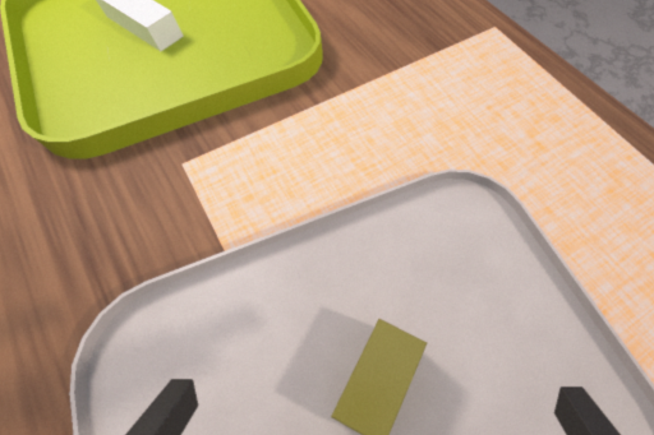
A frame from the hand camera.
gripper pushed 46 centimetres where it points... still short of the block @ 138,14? No.
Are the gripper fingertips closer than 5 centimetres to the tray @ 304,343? No.
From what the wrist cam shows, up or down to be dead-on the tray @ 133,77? Up.
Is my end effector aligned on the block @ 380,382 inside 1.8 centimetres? No.
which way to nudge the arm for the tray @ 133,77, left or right Left.
